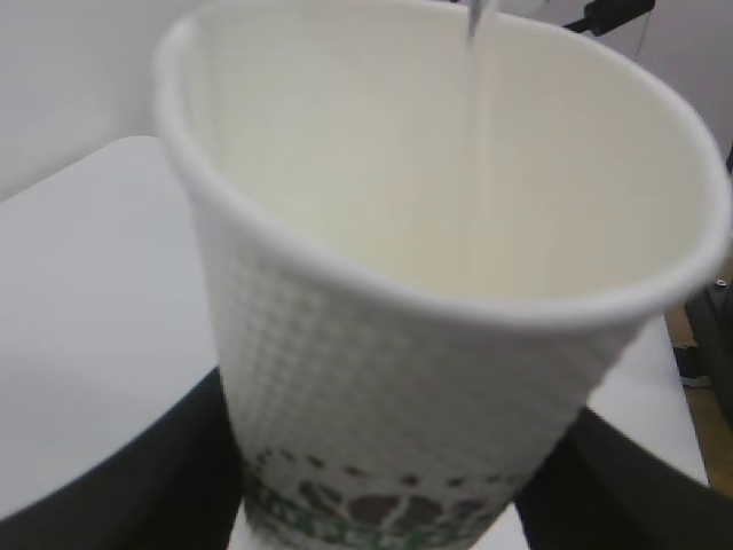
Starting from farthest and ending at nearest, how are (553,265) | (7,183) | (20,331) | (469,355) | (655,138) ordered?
(7,183), (20,331), (553,265), (655,138), (469,355)

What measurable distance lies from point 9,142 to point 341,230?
546 millimetres

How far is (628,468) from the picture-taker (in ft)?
0.26

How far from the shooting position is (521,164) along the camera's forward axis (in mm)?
103

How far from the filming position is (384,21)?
0.10 m

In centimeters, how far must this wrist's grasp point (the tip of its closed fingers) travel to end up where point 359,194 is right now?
4.5

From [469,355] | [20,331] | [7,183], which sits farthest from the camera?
[7,183]

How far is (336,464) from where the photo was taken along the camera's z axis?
0.07 m

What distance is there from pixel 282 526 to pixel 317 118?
72 mm

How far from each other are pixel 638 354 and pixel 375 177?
354 mm

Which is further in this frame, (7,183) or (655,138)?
(7,183)

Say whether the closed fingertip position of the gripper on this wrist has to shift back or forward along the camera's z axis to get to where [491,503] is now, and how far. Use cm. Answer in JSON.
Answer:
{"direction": "back", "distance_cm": 3.9}

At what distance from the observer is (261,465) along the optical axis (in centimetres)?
8.4

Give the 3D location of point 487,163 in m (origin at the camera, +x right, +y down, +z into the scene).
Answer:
(0.023, -0.018, 0.109)

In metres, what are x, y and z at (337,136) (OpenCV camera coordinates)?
(-0.006, -0.024, 0.112)

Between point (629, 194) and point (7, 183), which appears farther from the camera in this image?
point (7, 183)

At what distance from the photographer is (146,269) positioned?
0.45 meters

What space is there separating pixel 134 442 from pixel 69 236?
458 millimetres

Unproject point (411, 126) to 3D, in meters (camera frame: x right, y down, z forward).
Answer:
(0.009, -0.026, 0.112)

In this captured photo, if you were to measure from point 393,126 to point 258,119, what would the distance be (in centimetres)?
2.7

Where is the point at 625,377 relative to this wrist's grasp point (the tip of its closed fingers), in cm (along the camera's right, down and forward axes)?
(17.3, 5.0, 26.4)

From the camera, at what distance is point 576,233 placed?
9.3 centimetres

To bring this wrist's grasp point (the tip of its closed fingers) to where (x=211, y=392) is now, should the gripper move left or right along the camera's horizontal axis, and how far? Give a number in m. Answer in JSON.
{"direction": "left", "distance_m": 0.030}

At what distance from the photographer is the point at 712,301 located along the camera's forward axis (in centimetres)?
40.7

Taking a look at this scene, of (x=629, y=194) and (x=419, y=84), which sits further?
(x=419, y=84)

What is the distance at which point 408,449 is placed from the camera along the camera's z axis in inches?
2.62

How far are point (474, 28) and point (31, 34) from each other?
56.2cm
